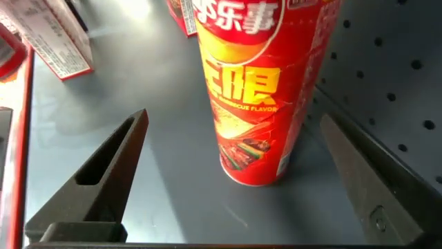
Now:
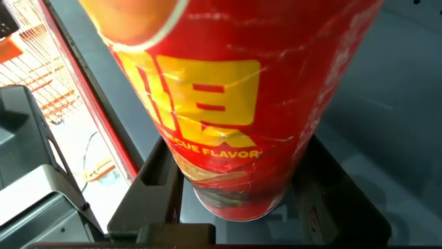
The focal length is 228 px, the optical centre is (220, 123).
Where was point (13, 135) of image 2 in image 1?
out of view
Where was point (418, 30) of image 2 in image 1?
[318, 137]
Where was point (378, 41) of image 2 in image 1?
hidden
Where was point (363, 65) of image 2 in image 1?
hidden
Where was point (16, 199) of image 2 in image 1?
out of view
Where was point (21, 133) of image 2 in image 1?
out of view
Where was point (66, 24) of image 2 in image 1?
[37, 70]
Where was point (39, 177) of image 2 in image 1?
out of view
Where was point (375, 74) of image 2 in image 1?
hidden
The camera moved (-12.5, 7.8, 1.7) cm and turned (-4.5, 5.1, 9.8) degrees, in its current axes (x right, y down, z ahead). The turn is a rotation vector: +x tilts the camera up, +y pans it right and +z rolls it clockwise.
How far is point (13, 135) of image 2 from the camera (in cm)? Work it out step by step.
Same point in image 1: out of view, so can't triangulate
Depth by eye ≈ 36.9 cm
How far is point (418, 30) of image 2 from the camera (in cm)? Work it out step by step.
Same point in image 1: (318, 137)
Lens distortion: small
Corrected for the turn = (318, 137) rotated by (4.5, -5.1, -9.8) degrees = (294, 104)
Shift in x = 294 - 418 = -124 px
Pixels from centre = 294 - 220 = 74 px
Depth = (focal length × move right - pixels from centre × move ahead) / shift = (228 × (-12.5) - 74 × 1.7) / (-124) = (-2850 - 125.8) / (-124) = -2975.8 / (-124) = 24.0 cm
